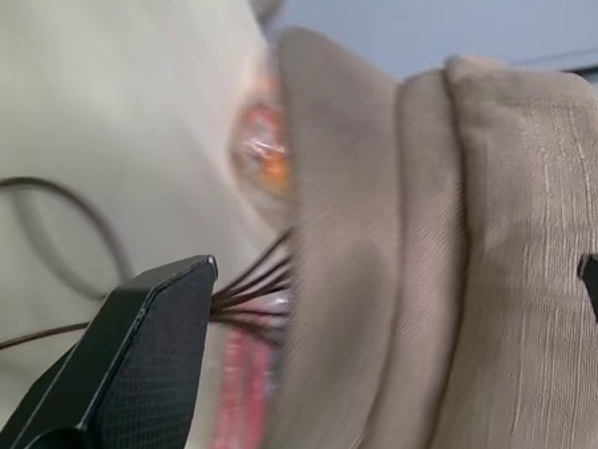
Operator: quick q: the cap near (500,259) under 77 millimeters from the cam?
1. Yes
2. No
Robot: 2.
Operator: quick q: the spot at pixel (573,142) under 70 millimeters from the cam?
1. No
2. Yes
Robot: 1.
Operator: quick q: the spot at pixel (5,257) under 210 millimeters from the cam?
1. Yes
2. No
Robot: 2.
